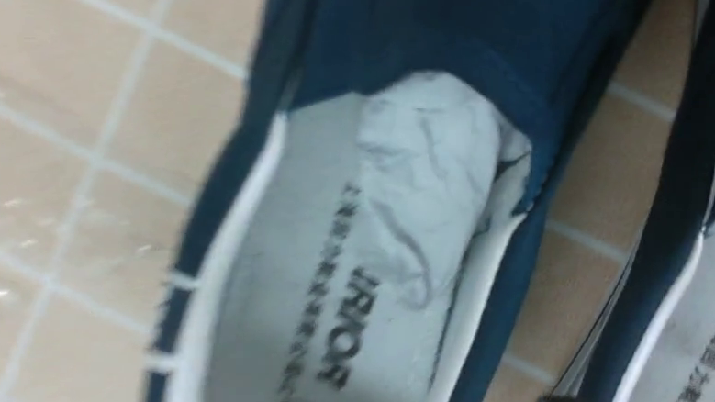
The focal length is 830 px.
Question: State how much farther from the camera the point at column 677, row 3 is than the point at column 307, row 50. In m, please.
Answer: 0.051 m.

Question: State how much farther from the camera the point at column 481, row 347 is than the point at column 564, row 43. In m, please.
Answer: 0.025 m.

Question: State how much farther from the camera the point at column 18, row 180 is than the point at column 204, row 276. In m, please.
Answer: 0.069 m.

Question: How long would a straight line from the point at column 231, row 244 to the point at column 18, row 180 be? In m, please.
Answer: 0.099 m.

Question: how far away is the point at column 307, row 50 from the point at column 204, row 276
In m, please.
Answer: 0.051 m.

